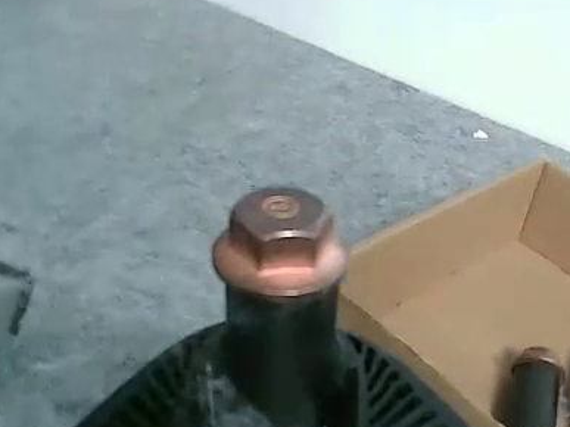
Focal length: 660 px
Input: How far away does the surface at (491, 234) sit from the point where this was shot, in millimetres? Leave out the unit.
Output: 326
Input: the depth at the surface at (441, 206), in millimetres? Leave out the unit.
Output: 281
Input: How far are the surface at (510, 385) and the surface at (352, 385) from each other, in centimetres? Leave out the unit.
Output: 18.5
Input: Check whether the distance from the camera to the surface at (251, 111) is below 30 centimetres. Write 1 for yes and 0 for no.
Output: 0
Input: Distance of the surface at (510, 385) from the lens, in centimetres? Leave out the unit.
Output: 26.9
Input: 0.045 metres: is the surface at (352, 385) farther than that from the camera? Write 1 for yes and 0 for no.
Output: 1
